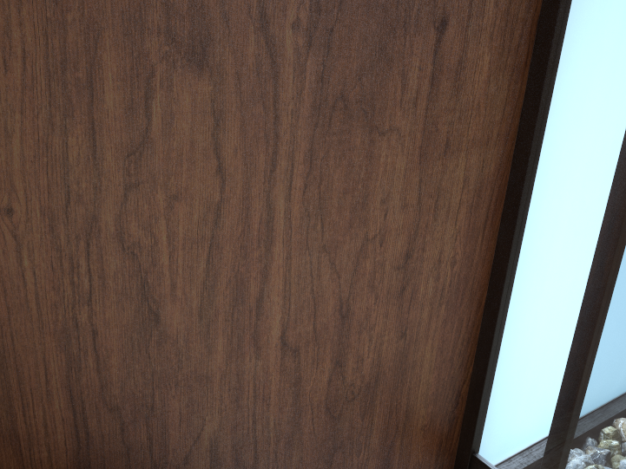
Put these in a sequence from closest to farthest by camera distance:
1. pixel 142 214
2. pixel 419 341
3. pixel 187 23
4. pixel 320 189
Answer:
pixel 187 23 < pixel 142 214 < pixel 320 189 < pixel 419 341

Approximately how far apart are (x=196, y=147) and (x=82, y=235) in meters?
0.22

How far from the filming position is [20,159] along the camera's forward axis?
106 centimetres

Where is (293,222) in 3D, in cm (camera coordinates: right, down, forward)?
(-4, -2, 141)

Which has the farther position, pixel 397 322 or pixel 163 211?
pixel 397 322

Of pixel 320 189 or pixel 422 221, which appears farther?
pixel 422 221

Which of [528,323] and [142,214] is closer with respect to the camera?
[142,214]

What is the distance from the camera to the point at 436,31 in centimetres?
145

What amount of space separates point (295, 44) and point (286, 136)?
0.16 m

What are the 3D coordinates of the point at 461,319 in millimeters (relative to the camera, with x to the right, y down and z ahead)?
(361, 207, 1867)

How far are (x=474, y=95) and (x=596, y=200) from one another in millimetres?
338

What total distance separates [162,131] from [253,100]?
6.6 inches

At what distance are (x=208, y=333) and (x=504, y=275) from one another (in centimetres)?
78

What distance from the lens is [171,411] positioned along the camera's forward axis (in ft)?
4.63

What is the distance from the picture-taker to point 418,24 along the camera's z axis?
1.41 m

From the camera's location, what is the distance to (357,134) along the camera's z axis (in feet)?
4.68

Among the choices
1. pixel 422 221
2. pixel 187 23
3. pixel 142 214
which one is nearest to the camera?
pixel 187 23

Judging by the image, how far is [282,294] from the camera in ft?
4.82

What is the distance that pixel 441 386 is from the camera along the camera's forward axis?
1.93 m

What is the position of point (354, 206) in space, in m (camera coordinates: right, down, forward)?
(0.08, -0.05, 1.49)

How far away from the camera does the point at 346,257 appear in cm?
154

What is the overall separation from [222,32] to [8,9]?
318 millimetres

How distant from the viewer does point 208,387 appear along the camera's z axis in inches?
56.9
